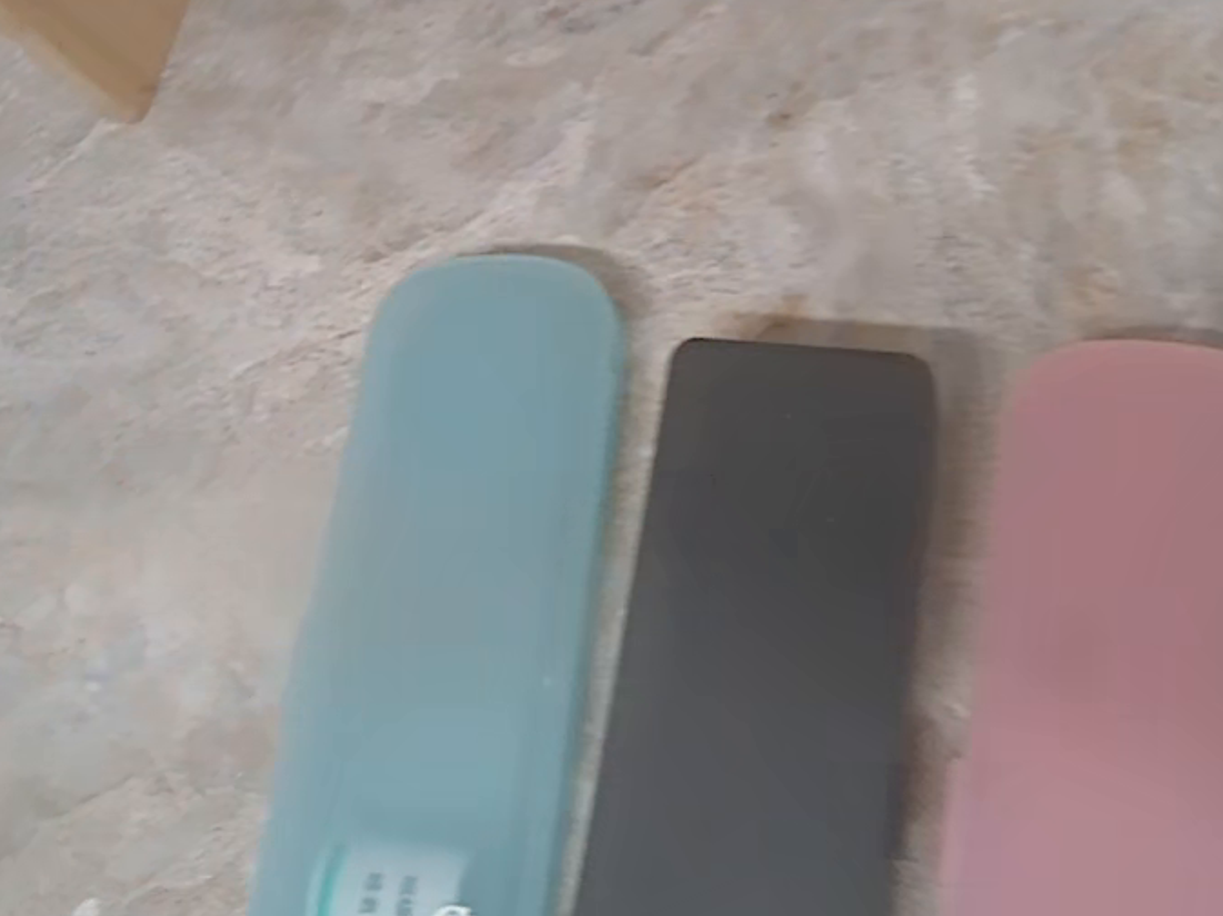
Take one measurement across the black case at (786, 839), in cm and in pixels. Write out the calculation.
Real size ≈ 7.0 cm
Opposite edges: (593, 817), (895, 852)
Size in the image = √((895 − 593)² + (852 − 817)²) = 304 px
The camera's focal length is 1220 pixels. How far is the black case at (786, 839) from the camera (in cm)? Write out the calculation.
Depth = focal length × real size / size in the image = 1220 × 7.0 / 304 = 28.1 cm
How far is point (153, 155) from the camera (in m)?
0.428
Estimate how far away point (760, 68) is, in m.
0.376
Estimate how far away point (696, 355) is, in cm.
32.3
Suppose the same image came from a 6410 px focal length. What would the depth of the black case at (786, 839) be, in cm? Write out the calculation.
Depth = focal length × real size / size in the image = 6410 × 7.0 / 304 = 147.6 cm
